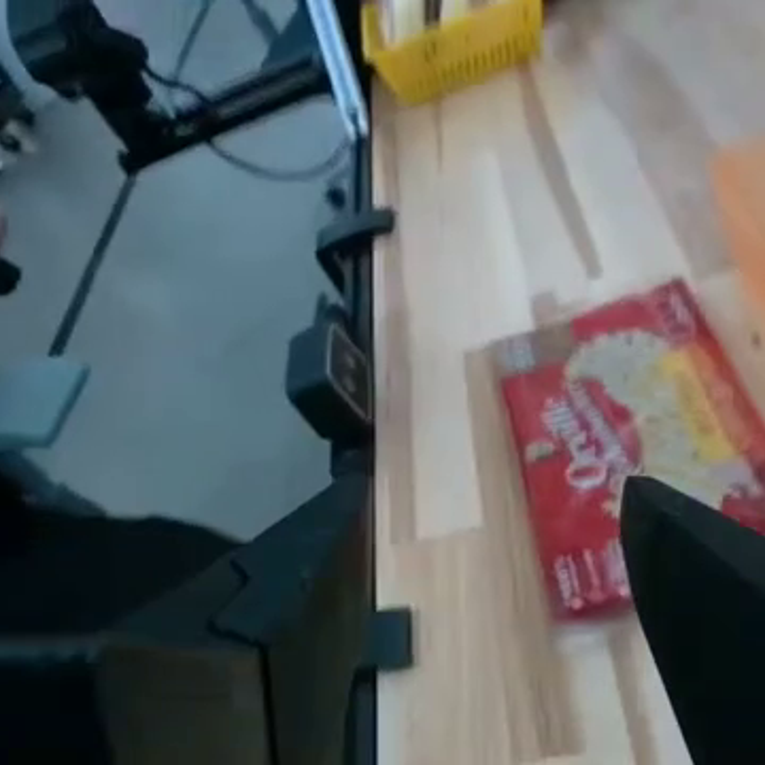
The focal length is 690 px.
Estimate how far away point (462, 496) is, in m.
0.332
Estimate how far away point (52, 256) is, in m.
2.822
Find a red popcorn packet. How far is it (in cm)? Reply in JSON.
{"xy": [630, 404], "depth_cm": 31.3}
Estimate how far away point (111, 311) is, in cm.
236.6
